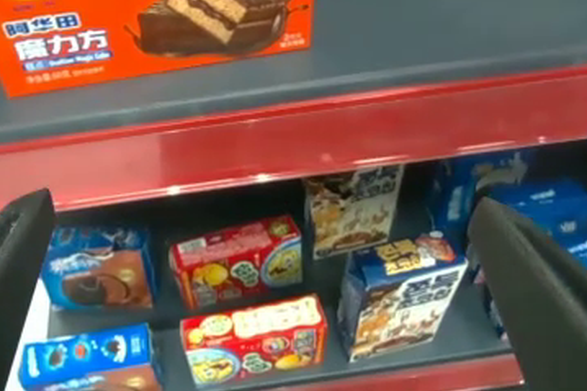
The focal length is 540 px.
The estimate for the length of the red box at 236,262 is 13.3 cm.
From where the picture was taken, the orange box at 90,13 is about 21.7 cm away.
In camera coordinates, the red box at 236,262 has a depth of 56.4 cm.
